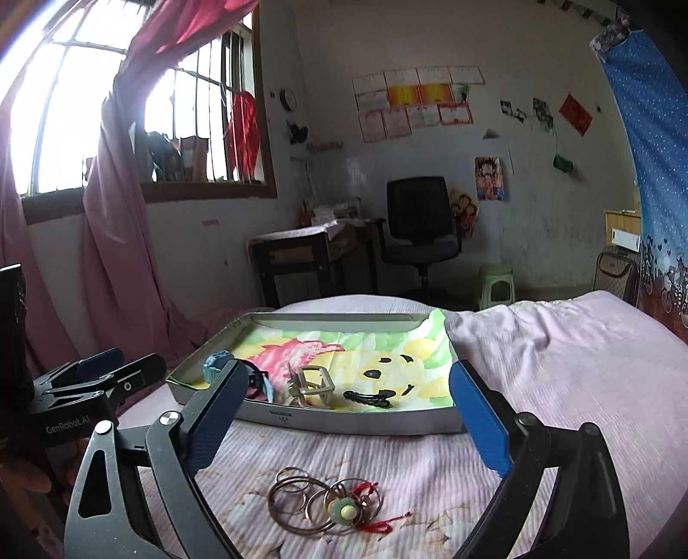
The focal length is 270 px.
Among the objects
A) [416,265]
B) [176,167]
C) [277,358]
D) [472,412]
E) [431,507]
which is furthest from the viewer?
[416,265]

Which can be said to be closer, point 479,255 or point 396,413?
point 396,413

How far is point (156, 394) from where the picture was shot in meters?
0.298

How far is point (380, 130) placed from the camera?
6.224 ft

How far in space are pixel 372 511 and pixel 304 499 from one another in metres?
0.055

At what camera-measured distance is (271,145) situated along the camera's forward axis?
4.632 ft

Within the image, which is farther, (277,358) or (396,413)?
(277,358)

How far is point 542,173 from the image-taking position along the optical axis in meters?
1.591

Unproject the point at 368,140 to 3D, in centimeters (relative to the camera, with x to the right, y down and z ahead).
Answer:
(19.0, -124.3, 194.5)

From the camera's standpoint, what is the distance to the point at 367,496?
164 mm

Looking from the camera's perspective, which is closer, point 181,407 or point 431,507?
point 431,507

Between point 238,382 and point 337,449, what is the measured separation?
0.563 feet

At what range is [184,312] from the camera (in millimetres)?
809

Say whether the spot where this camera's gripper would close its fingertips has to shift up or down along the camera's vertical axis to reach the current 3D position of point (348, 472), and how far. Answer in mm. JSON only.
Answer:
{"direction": "down", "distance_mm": 122}

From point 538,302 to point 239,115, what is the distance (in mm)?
1590

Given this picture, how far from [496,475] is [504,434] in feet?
0.597

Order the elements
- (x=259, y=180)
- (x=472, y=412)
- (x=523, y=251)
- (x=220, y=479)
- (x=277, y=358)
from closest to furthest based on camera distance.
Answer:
(x=472, y=412), (x=220, y=479), (x=277, y=358), (x=259, y=180), (x=523, y=251)

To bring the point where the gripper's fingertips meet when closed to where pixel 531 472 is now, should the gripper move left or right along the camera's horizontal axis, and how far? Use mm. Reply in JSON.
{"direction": "right", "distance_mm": 42}

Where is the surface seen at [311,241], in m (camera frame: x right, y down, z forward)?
(-0.144, -0.207, 1.095)

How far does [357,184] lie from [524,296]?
65.70 inches

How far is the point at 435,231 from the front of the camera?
1.765 m

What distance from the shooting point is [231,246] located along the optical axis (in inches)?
42.55

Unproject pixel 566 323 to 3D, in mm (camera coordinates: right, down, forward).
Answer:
(446, 67, 394)

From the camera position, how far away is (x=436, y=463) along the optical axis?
18.0 centimetres

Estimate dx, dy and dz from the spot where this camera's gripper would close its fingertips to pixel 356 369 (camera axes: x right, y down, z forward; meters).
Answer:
(0.014, 0.070, 0.216)

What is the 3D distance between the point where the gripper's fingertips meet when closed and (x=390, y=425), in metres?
0.133

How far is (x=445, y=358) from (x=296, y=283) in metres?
1.276
